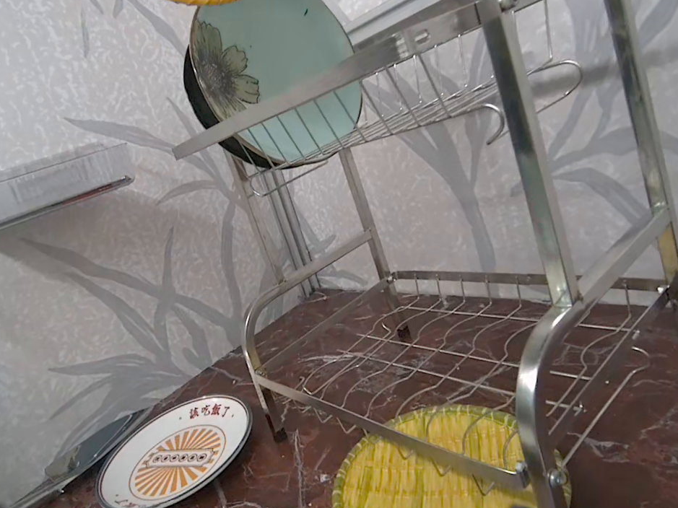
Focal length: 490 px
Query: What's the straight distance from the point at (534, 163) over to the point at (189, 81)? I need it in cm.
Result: 30.6 cm.
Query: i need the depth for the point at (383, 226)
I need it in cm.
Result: 86.8 cm.
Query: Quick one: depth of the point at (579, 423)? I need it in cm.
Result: 46.8 cm.
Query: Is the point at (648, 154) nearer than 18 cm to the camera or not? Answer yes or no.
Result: No.
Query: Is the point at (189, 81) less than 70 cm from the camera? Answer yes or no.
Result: Yes.
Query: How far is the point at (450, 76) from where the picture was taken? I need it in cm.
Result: 68.4 cm.
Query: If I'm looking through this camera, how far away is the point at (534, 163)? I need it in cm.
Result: 30.9 cm.
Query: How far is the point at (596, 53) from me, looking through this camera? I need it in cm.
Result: 57.5 cm.
